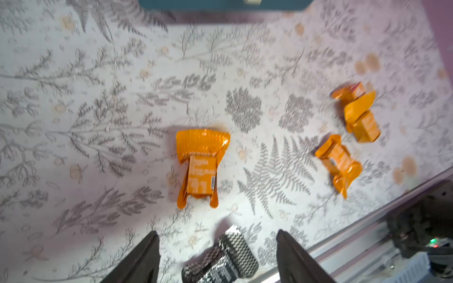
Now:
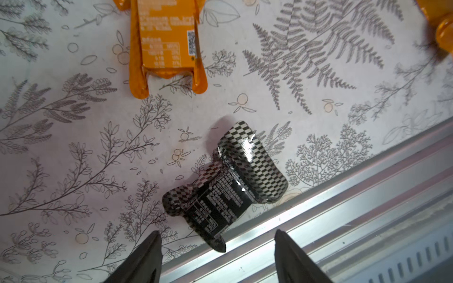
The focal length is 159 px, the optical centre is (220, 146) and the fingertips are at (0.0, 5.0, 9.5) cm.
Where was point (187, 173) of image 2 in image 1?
[196, 253]
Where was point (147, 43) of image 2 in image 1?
[190, 181]
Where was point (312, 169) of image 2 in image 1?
[273, 254]
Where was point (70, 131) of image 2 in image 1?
[129, 221]
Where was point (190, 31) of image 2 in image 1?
[213, 176]
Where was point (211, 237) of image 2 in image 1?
out of view
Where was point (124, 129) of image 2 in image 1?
[163, 221]
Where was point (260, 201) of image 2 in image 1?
[241, 276]
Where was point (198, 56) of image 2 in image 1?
[215, 188]
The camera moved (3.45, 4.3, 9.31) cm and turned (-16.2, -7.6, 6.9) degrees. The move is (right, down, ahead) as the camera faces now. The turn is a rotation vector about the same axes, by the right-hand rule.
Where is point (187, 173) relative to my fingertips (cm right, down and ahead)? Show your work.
Same point in image 1: (196, 253)
Lens distortion: small
With the camera's turn undone = (196, 253) rotated by (16.2, 7.6, -6.9) degrees = (228, 197)
Disparity in x = 228 − 187 = 41 px
Pixels from centre = 228 − 220 = 8 px
Depth = (focal length × move right − pixels from centre × move ahead) / disparity = (159 × 3.45 − 8 × 9.31) / 41 = (548.55 − 74.48) / 41 = 474.07 / 41 = 11.6 cm
Right of the camera ≈ -2.4 cm
Down from the camera ≈ 1.8 cm
Offset = (right, down, depth) − fingertips = (-2.4, 1.8, 11.6) − (0.0, 5.0, 9.5) = (-2.4, -3.2, 2.1) cm
Between the fingers? no
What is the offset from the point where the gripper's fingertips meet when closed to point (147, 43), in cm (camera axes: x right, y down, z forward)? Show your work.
Same point in image 1: (190, 181)
Lens distortion: small, but non-square pixels can throw off triangulation
Depth by eye ≈ 9.2 cm
Right of the camera ≈ -4.2 cm
Down from the camera ≈ -5.6 cm
Offset = (right, down, depth) − fingertips = (-4.2, -5.6, 9.2) − (0.0, 5.0, 9.5) = (-4.2, -10.6, -0.3) cm
Between the fingers? no
